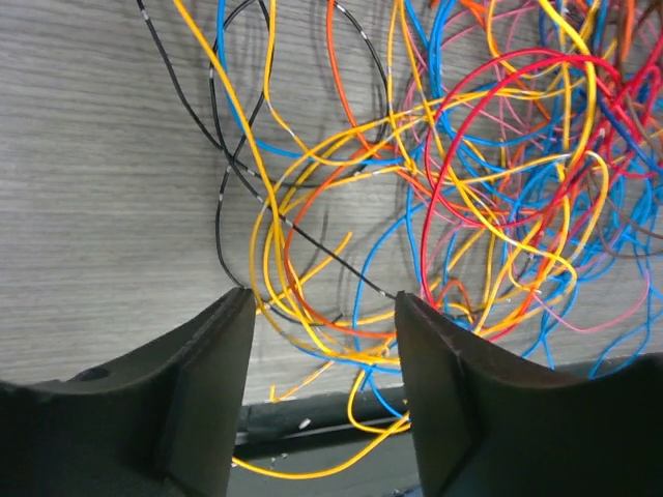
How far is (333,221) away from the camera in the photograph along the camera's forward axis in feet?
0.605

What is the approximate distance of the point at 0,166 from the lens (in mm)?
135

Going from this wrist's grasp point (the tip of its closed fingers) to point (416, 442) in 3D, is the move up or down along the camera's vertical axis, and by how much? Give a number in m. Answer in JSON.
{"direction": "down", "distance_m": 0.034}

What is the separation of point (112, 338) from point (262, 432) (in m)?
0.102

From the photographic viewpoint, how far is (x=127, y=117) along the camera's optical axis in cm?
14.1

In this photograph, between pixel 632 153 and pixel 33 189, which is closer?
pixel 33 189

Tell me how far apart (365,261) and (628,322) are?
23.6 centimetres

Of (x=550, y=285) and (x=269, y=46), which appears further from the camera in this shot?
(x=550, y=285)

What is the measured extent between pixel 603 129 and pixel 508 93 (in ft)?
0.158

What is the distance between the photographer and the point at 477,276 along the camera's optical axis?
227mm

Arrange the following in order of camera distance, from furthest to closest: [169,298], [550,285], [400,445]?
[400,445] > [550,285] > [169,298]

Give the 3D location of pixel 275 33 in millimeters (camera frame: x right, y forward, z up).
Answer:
(-21, 146, 78)

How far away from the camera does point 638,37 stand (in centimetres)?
19.3

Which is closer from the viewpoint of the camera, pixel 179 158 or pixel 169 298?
pixel 179 158

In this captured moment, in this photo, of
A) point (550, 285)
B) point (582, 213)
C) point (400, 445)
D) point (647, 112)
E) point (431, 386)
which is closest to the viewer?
point (431, 386)

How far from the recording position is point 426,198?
0.632 feet

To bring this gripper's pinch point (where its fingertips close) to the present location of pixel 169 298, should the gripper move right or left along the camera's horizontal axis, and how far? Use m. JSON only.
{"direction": "left", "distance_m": 0.067}

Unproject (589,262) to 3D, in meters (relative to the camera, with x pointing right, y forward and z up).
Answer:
(0.161, 0.253, -0.007)

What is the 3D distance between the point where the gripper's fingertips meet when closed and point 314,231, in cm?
4.4

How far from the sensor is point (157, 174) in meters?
0.152

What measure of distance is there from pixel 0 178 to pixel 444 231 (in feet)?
0.604

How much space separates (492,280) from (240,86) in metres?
0.169

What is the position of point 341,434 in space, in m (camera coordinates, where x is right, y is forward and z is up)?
(0.005, 0.251, -0.114)

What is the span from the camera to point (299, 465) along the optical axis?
243 millimetres

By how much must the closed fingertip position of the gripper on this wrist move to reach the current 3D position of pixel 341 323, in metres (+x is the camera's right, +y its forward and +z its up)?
(0.008, 0.061, -0.019)

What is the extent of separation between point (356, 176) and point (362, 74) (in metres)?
0.041

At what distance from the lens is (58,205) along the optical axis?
146 mm
